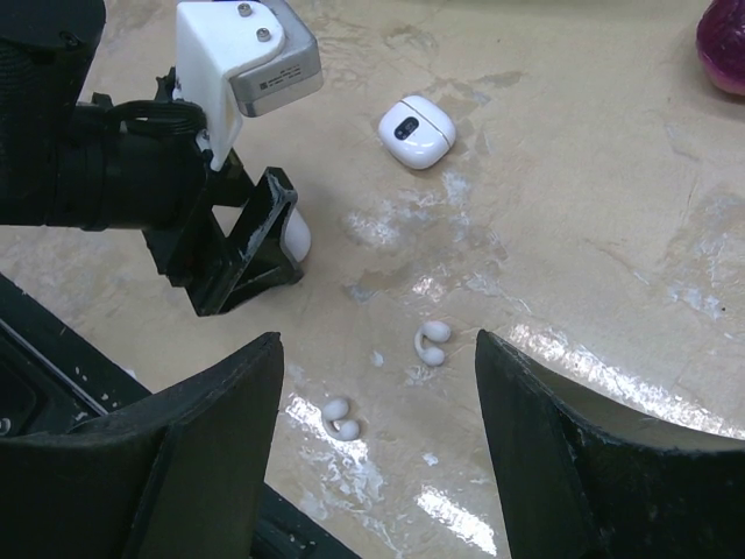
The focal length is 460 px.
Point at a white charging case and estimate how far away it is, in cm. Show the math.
Location: (417, 133)
Endpoints: (392, 107), (442, 157)
Size in pixels = √((442 - 392)² + (157 - 107)²) = 71 px
Real size ≈ 5.2 cm
Depth = focal length × real size / size in pixels = 460 × 5.2 / 71 = 33.7 cm
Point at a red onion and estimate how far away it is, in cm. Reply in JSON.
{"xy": [719, 35], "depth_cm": 25.6}
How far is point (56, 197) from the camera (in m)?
0.195
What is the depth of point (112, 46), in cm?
47.9
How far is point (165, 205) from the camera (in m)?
0.226
